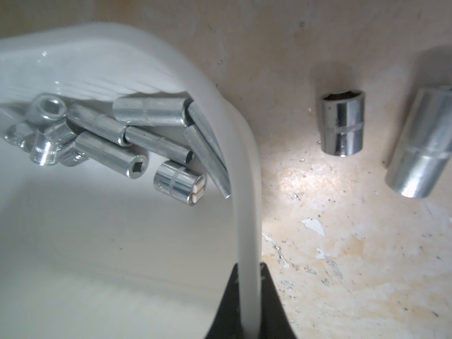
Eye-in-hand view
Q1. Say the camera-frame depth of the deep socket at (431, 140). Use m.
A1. 0.082

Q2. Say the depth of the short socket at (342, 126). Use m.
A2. 0.088

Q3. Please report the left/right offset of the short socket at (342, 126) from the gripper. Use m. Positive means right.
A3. +0.045

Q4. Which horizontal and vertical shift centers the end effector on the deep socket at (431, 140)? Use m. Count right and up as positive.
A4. (+0.080, +0.060)

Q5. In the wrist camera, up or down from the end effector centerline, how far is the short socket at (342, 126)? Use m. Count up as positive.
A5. +0.064

